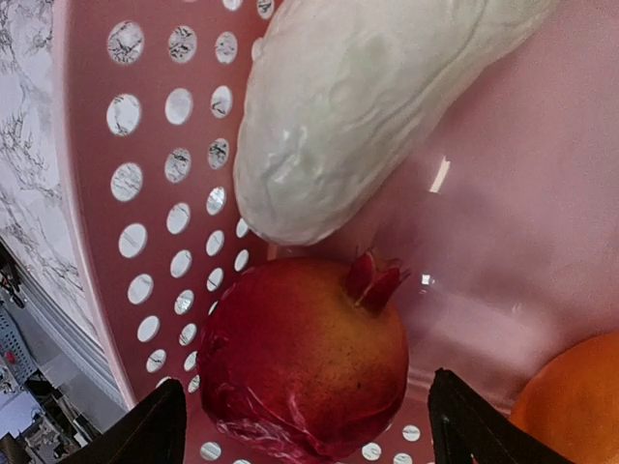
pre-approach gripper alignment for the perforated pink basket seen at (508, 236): 6.9 cm right / 4.2 cm up
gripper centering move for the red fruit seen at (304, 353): 0.0 cm left / 2.6 cm up
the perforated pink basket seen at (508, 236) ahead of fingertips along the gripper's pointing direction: 2.5 cm
